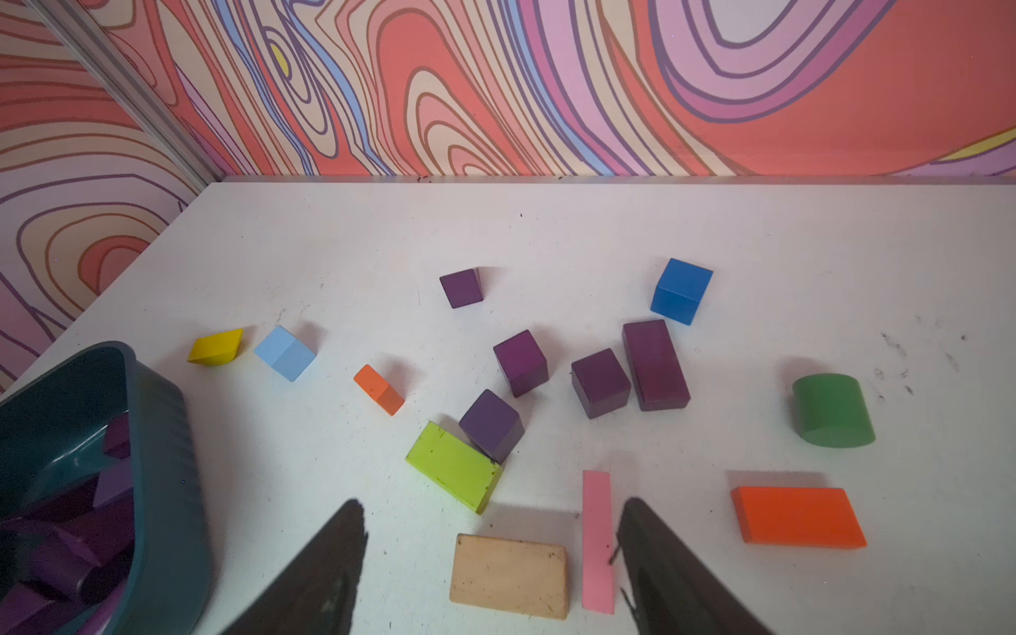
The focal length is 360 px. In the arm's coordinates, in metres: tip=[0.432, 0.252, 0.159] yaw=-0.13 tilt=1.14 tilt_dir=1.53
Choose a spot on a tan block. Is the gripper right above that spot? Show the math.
Tan block: pixel (508, 574)
Where the gripper would land: (534, 568)
Offset right in the image ≈ -0.015 m
Offset up in the image ≈ -0.002 m
Image right, in the arm's axes = (cos(yaw), sin(yaw)) = (cos(-0.13), sin(-0.13)) = (0.992, -0.130)
Image up, in the arm's axes = (-sin(yaw), cos(yaw)) = (0.130, 0.992)
Move = offset right × image right + offset up × image up = -0.015 × (0.992, -0.130) + (-0.002) × (0.130, 0.992) = (-0.015, 0.000) m
Goal = tip + move = (0.432, 0.252) + (-0.015, 0.000) = (0.417, 0.252) m
Length of the move = √((-0.015)² + 0.000²) = 0.015 m
Lined up (within 0.02 m)? 0.015 < 0.02, so yes
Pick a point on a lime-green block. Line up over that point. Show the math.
Lime-green block: pixel (453, 464)
Where the gripper would land: (534, 568)
Offset right in the image ≈ -0.053 m
Offset up in the image ≈ 0.056 m
Image right, in the arm's axes = (cos(yaw), sin(yaw)) = (cos(-0.13), sin(-0.13)) = (0.992, -0.130)
Image up, in the arm's axes = (-sin(yaw), cos(yaw)) = (0.130, 0.992)
Move = offset right × image right + offset up × image up = -0.053 × (0.992, -0.130) + 0.056 × (0.130, 0.992) = (-0.045, 0.062) m
Goal = tip + move = (0.432, 0.252) + (-0.045, 0.062) = (0.387, 0.314) m
Length of the move = √((-0.045)² + 0.062²) = 0.077 m
Lined up before moving (within 0.02 m)? 0.077 ≥ 0.02, so no
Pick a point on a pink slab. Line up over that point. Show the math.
Pink slab: pixel (598, 541)
Where the gripper would land: (534, 568)
Offset right in the image ≈ 0.034 m
Offset up in the image ≈ 0.010 m
Image right, in the arm's axes = (cos(yaw), sin(yaw)) = (cos(-0.13), sin(-0.13)) = (0.992, -0.130)
Image up, in the arm's axes = (-sin(yaw), cos(yaw)) = (0.130, 0.992)
Move = offset right × image right + offset up × image up = 0.034 × (0.992, -0.130) + 0.010 × (0.130, 0.992) = (0.035, 0.005) m
Goal = tip + move = (0.432, 0.252) + (0.035, 0.005) = (0.467, 0.257) m
Length of the move = √(0.035² + 0.005²) = 0.035 m
Lined up before moving (within 0.02 m)? 0.035 ≥ 0.02, so no
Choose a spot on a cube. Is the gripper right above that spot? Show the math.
Cube: pixel (491, 423)
Where the gripper would land: (534, 568)
Offset right in the image ≈ -0.023 m
Offset up in the image ≈ 0.075 m
Image right, in the arm's axes = (cos(yaw), sin(yaw)) = (cos(-0.13), sin(-0.13)) = (0.992, -0.130)
Image up, in the arm's axes = (-sin(yaw), cos(yaw)) = (0.130, 0.992)
Move = offset right × image right + offset up × image up = -0.023 × (0.992, -0.130) + 0.075 × (0.130, 0.992) = (-0.013, 0.077) m
Goal = tip + move = (0.432, 0.252) + (-0.013, 0.077) = (0.419, 0.329) m
Length of the move = √((-0.013)² + 0.077²) = 0.078 m
Lined up (within 0.02 m)? 0.078 ≥ 0.02, so no
